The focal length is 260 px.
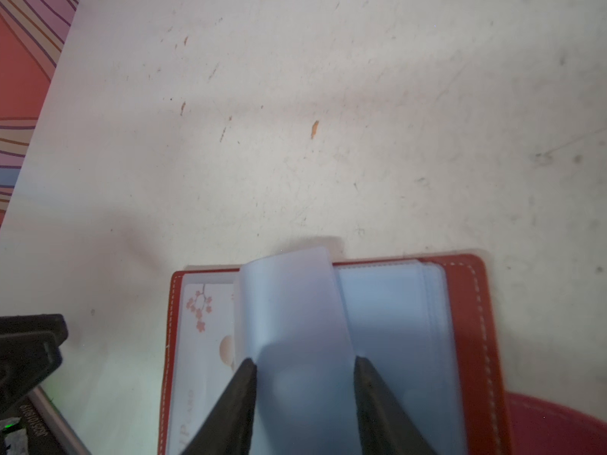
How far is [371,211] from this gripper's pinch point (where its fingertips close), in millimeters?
68

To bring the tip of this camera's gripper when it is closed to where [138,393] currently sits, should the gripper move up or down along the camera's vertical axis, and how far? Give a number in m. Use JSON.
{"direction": "down", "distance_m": 0.047}

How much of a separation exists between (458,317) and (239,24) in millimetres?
217

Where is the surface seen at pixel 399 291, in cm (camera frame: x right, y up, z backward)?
(3.6, -2.2, -9.6)

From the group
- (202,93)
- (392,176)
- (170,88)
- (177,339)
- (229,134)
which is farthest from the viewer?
(170,88)

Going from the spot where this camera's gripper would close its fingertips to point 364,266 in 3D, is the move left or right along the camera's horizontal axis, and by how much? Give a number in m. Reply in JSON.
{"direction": "right", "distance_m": 0.026}

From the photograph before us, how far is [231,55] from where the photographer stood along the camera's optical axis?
0.181 metres

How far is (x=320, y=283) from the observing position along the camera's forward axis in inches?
4.13

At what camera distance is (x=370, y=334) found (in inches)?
3.80

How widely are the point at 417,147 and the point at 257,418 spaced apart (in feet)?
0.388

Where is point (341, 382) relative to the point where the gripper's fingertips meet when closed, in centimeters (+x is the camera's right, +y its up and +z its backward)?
(1.6, -0.4, 0.0)

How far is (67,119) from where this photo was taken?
11.97 inches

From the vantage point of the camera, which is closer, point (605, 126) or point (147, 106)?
point (605, 126)

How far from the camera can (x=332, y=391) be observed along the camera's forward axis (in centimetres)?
9.4

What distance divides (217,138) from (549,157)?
16.7 centimetres

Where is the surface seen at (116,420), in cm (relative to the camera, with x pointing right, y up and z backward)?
(-12.0, -11.6, -16.3)

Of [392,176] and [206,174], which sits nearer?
[392,176]

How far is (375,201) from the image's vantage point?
113 millimetres

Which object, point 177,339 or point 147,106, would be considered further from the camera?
point 147,106

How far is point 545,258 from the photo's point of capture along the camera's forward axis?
84mm

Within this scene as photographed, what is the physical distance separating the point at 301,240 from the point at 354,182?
1.43 inches

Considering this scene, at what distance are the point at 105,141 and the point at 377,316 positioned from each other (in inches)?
11.31

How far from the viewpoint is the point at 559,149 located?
0.288 feet

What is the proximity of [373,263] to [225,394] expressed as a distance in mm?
68

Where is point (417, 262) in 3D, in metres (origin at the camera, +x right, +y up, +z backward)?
(0.043, -0.012, -0.098)

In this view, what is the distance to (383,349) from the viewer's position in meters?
0.094

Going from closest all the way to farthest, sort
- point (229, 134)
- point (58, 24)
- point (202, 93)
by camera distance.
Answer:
1. point (229, 134)
2. point (202, 93)
3. point (58, 24)
